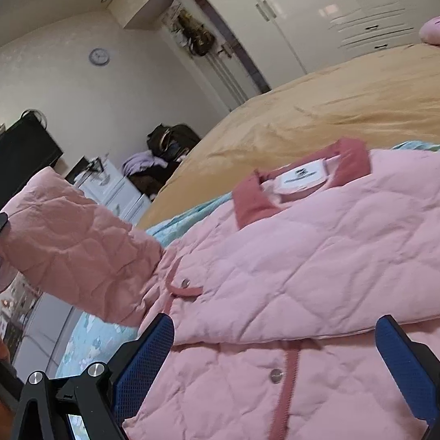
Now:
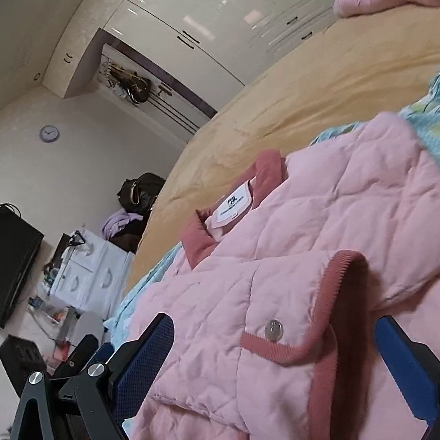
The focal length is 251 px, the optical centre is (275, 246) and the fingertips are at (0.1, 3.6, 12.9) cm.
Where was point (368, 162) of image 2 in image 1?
out of view
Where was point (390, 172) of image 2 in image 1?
out of view
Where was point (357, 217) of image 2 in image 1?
out of view
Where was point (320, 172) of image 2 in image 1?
[424, 178]
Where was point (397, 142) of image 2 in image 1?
out of view
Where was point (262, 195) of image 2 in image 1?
[346, 177]
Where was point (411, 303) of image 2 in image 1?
out of view
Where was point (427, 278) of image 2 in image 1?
out of view
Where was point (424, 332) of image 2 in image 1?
out of view
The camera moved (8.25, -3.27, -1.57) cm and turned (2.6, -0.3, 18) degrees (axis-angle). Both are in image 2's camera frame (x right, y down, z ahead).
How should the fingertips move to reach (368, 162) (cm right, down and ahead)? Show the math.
Match in image 1: out of view, so can't triangulate
Depth ≈ 21.3 cm
Right of the camera ≈ 8.7 cm
Down from the camera ≈ -7.8 cm
Offset = (right, down, depth) - fingertips = (8.7, -7.8, 21.3) - (0.1, 3.6, 12.9) = (8.6, -11.4, 8.4) cm
Between the fingers? no
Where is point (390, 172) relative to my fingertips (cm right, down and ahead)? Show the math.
Match in image 1: out of view, so can't triangulate
Depth ≈ 19.6 cm
Right of the camera ≈ 10.1 cm
Down from the camera ≈ -6.5 cm
Offset = (right, down, depth) - fingertips = (10.1, -6.5, 19.6) - (0.1, 3.6, 12.9) = (10.0, -10.1, 6.7) cm
Between the fingers? no
